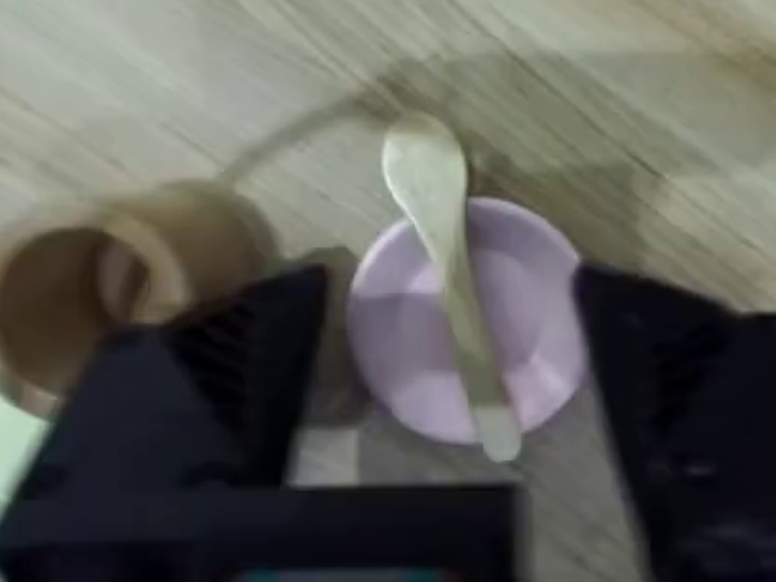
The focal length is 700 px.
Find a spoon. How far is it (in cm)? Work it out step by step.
Location: (423, 153)
Edges: (407, 114), (519, 450)
Size in the image = √((519 − 407)² + (450 − 114)²) = 354 px
Real size ≈ 11.3 cm
Distance = focal length × real size / size in the image = 700 × 11.3 / 354 = 22.3 cm
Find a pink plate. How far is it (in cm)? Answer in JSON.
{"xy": [523, 257], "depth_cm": 22.0}
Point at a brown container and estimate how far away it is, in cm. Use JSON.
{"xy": [105, 265], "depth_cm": 21.1}
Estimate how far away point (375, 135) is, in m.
0.23
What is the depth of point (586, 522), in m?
0.24
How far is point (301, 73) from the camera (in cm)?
22.3
